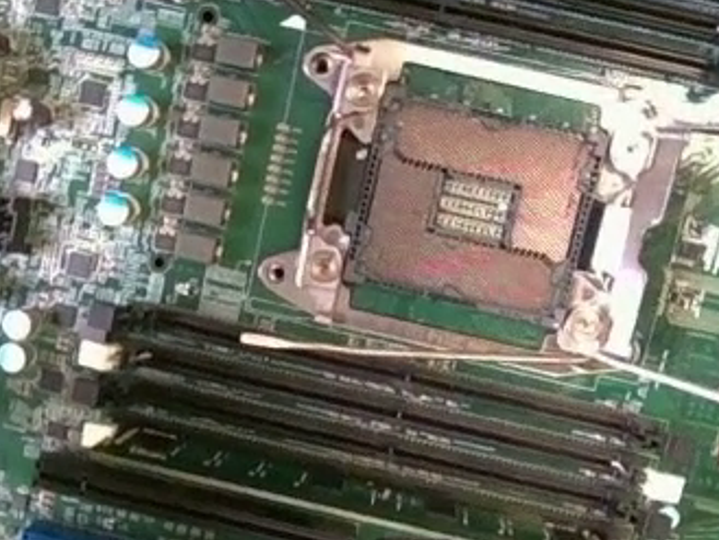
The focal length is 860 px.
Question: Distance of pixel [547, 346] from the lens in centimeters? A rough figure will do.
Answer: 23

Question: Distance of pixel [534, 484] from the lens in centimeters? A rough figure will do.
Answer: 23

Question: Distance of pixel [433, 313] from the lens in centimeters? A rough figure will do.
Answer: 23

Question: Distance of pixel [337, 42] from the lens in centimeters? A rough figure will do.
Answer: 22

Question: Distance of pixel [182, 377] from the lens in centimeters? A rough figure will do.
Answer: 23

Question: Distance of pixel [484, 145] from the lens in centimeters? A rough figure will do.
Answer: 23

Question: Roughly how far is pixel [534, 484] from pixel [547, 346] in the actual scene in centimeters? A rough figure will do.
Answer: 4

